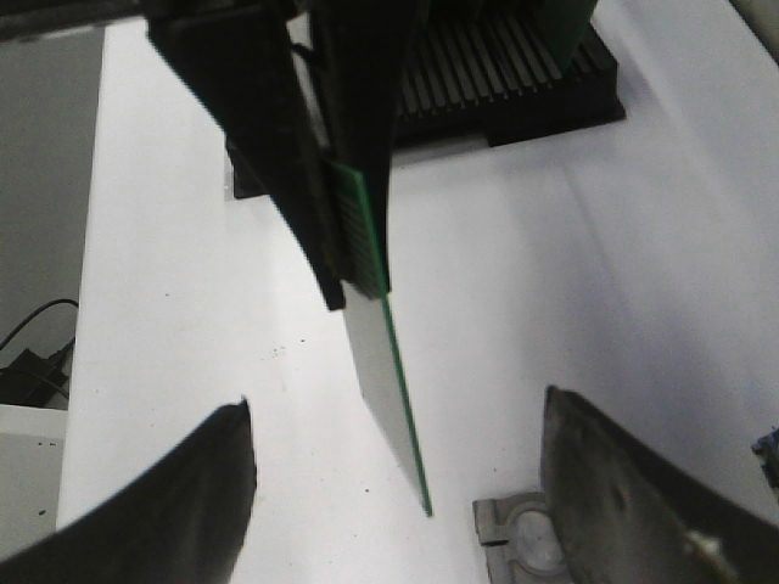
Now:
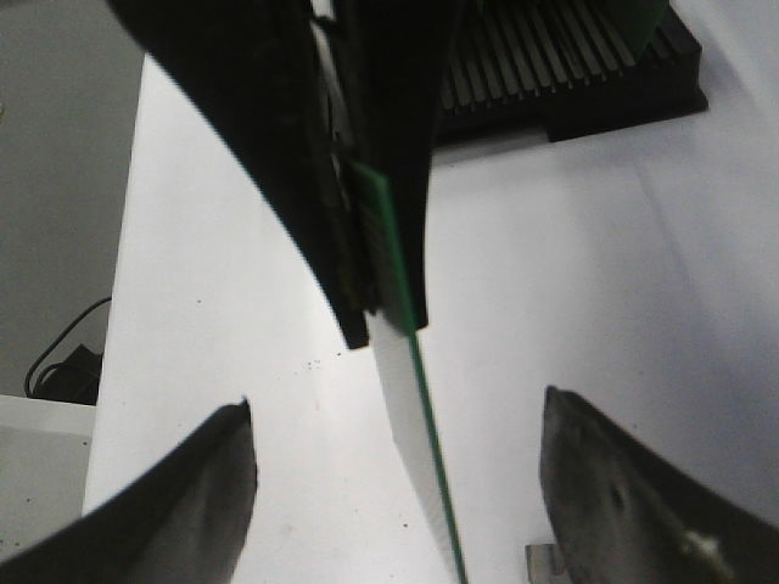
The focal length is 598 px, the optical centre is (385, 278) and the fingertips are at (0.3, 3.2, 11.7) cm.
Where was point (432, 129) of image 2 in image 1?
[391, 134]
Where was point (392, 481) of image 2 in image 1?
[354, 452]
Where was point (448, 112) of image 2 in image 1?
[399, 119]
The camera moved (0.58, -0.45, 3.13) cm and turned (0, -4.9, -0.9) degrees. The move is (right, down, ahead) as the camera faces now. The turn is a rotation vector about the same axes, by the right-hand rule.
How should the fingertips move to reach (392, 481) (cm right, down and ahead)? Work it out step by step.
Match in image 1: (354, 452)
Lens distortion: small
With the camera's turn undone = (354, 452) rotated by (0, 4.9, 0.9) degrees = (402, 452)
Shift in y = 452 - 481 = -29 px
Pixels from centre = 452 - 278 = 174 px
Depth = (focal length · move down - pixels from centre · move ahead) / shift = (598 · (-0.45) - 174 · 3.13) / (-29) = (-269.1 - 544.62) / (-29) = -813.72 / (-29) = 28.1 cm
Right of the camera = (x - centre x) · depth / focal length = (392 - 385) · 28.1 / 598 = 0.3 cm
Down from the camera = (y - centre y) · depth / focal length = (481 - 278) · 28.1 / 598 = 9.5 cm
Offset = (right, down, depth) - fingertips = (0.3, 9.5, 28.1) - (0.3, 3.2, 11.7) = (0.0, 6.3, 16.4) cm
Between the fingers? no
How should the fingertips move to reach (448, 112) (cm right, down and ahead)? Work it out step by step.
Match in image 1: (399, 119)
Lens distortion: small
With the camera's turn undone = (399, 119) rotated by (0, 4.9, 0.9) degrees = (453, 119)
Shift in y = 119 - 112 = 7 px, too small to triangulate
Depth by eye ≈ 34.8 cm
Right of the camera = (x - centre x) · depth / focal length = (448 - 385) · 34.8 / 598 = 3.7 cm
Down from the camera = (y - centre y) · depth / focal length = (112 - 278) · 34.8 / 598 = -9.7 cm
Offset = (right, down, depth) - fingertips = (3.7, -9.7, 34.8) - (0.3, 3.2, 11.7) = (3.4, -12.9, 23.1) cm
Between the fingers? no
